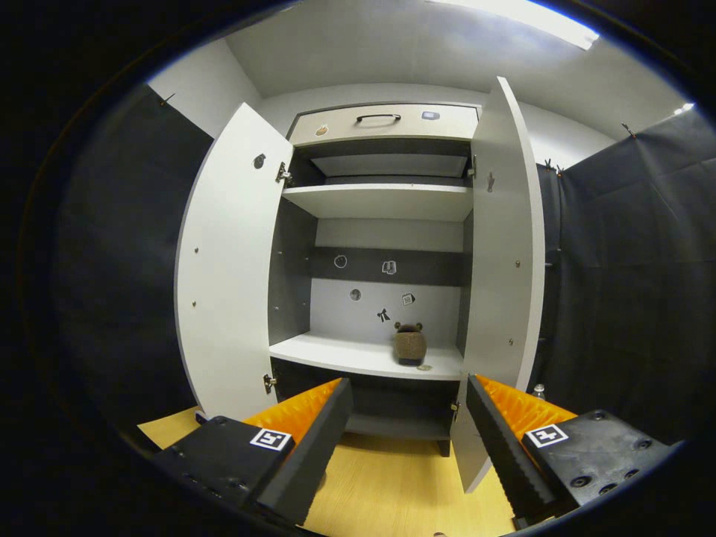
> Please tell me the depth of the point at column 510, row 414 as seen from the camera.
8 cm
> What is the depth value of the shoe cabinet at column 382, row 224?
78 cm
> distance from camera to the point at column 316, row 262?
82 cm
